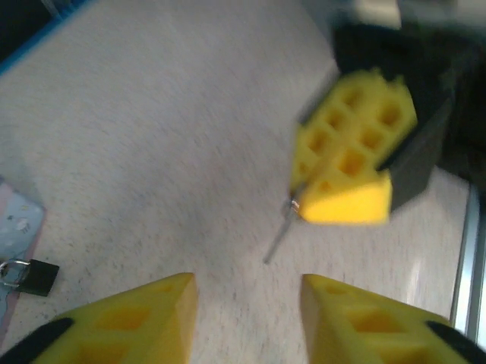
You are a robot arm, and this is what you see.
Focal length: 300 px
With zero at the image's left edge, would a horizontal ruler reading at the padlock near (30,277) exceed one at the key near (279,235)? No.
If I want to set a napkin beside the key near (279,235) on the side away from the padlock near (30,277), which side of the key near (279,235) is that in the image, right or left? Right.
